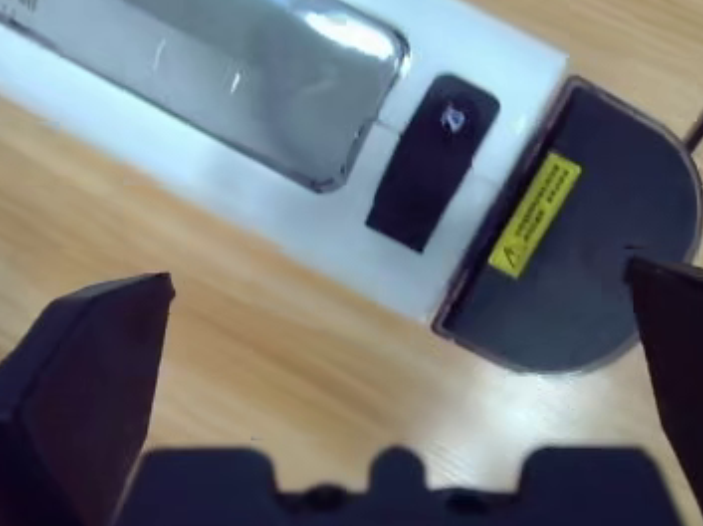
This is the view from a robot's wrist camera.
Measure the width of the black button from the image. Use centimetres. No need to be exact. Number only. 2
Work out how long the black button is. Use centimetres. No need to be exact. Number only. 5
